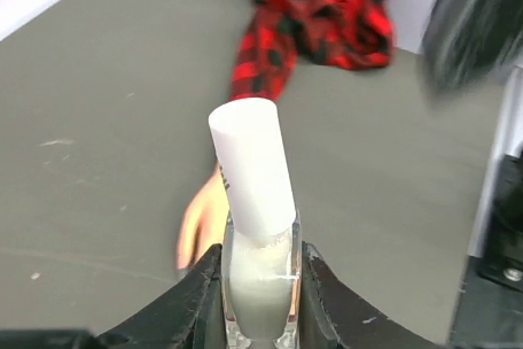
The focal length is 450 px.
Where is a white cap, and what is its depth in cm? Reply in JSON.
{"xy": [246, 126], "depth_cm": 9.4}
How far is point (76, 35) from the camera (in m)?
0.681
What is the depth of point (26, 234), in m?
0.478
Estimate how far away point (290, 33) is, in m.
0.647
